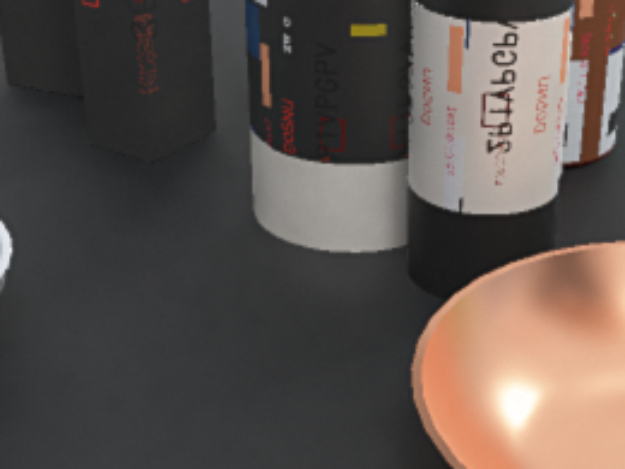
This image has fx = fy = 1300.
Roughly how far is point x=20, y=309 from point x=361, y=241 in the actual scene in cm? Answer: roughly 13.7 centimeters
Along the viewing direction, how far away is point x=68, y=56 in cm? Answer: Looks like 68.7 centimeters.
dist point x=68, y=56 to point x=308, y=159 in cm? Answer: About 21.0 centimeters, straight-line.
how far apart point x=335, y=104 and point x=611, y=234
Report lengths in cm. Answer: Roughly 13.7 centimeters in a straight line.
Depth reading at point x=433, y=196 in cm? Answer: About 49.2 centimeters from the camera.
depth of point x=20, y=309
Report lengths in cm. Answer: Point x=20, y=309 sits about 51.0 centimeters away.
